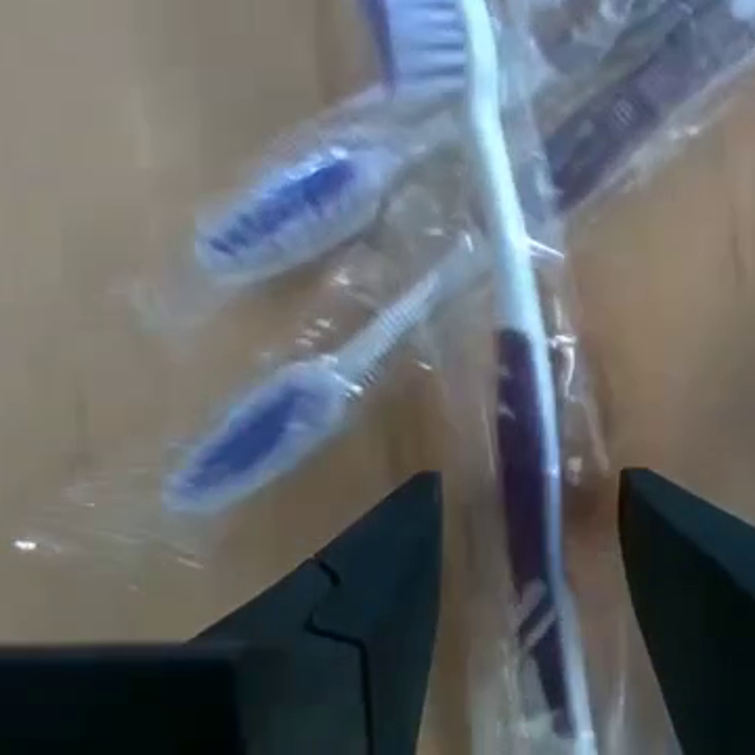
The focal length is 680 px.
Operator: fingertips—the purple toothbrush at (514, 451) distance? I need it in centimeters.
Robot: 0.8
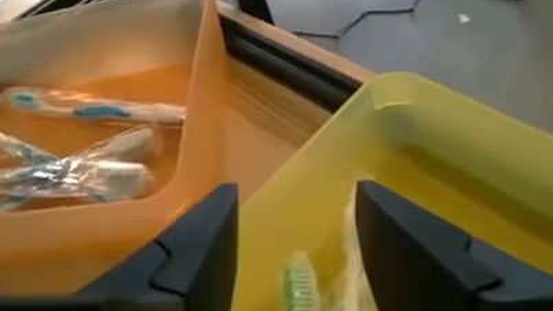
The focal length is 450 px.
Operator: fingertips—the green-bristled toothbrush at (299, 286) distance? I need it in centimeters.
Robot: 12.1
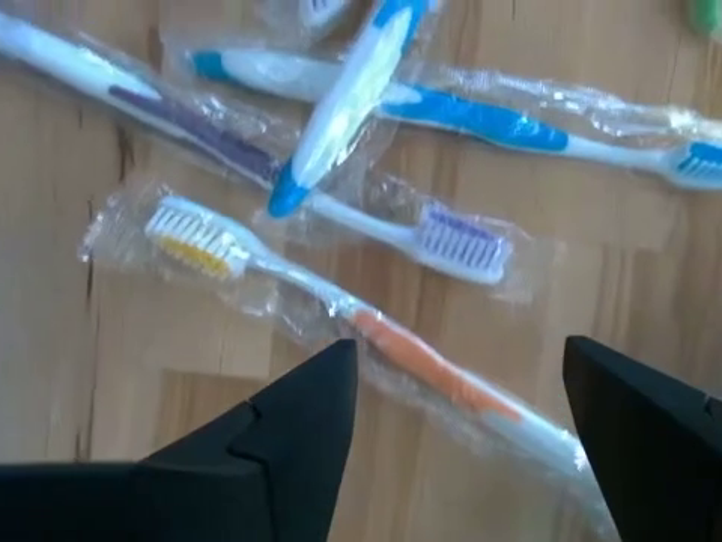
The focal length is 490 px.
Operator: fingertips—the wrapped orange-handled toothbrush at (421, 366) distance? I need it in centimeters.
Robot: 4.4
